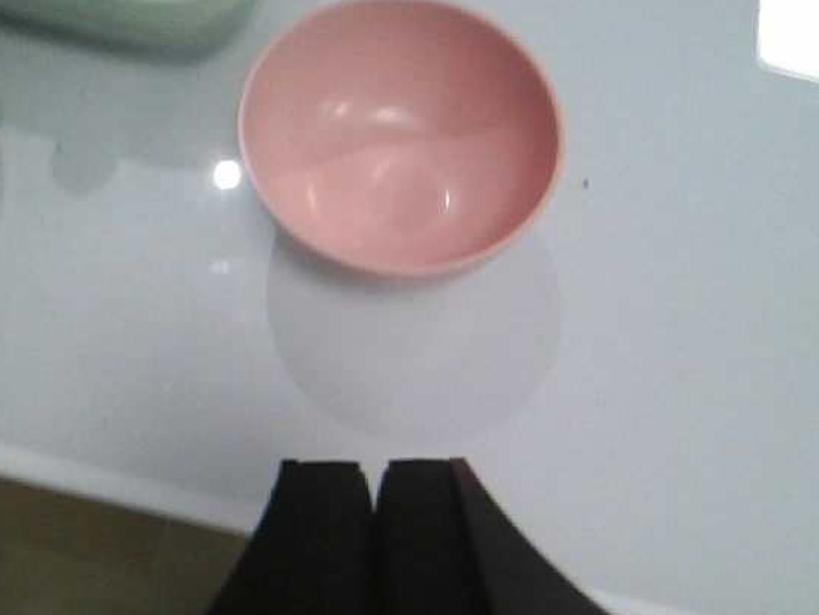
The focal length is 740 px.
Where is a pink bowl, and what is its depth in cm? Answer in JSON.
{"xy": [400, 134], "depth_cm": 35.9}
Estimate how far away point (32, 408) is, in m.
0.311
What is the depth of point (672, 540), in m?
0.307
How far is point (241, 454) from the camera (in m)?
0.310
